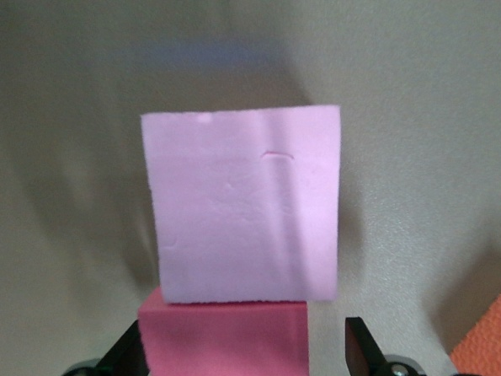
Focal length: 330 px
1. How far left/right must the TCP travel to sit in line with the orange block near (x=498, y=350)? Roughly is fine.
Right by 116 millimetres
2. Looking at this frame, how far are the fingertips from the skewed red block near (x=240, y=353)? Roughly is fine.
50 millimetres
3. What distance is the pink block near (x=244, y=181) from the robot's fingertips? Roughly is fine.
92 millimetres
